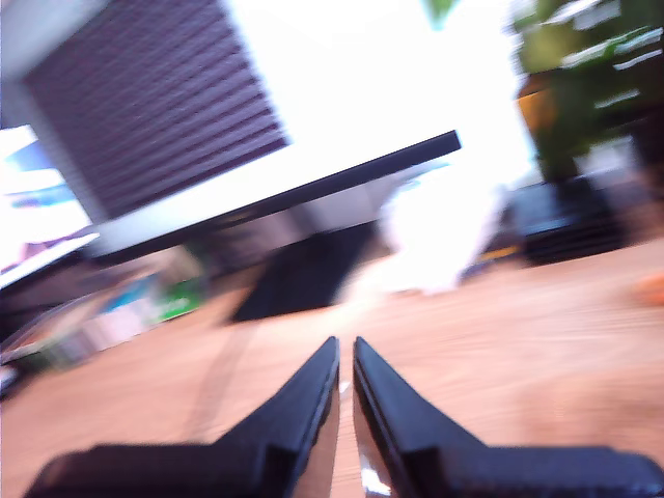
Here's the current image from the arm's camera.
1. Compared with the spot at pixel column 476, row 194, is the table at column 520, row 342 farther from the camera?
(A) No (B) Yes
A
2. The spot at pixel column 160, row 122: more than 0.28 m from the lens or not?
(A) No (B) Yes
B
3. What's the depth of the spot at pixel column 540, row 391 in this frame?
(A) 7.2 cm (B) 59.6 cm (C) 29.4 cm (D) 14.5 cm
C
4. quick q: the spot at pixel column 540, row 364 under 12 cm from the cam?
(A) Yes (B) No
B
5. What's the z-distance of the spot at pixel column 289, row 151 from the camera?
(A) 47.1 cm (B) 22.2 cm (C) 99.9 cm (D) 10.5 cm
A
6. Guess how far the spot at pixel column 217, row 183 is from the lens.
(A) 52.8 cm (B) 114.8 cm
A
